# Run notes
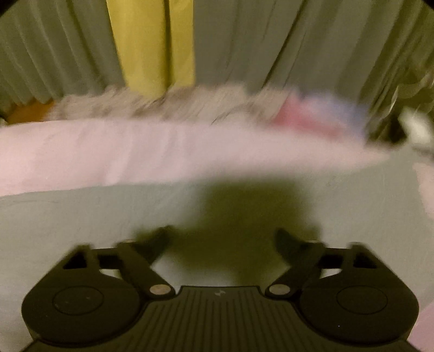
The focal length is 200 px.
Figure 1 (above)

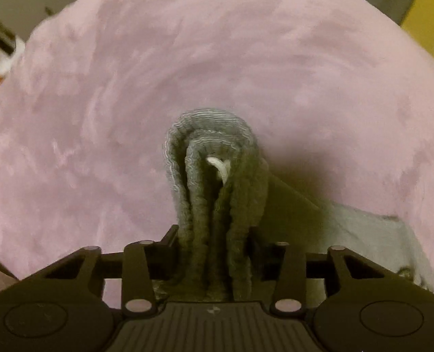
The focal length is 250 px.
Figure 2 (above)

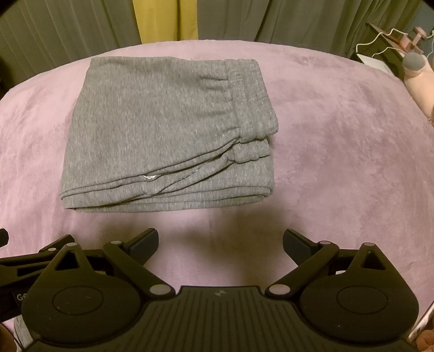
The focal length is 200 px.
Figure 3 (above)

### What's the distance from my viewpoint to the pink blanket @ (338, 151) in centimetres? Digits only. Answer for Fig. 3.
32

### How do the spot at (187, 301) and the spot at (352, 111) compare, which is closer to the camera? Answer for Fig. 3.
spot at (187, 301)

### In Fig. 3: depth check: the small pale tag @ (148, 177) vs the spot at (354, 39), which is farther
spot at (354, 39)

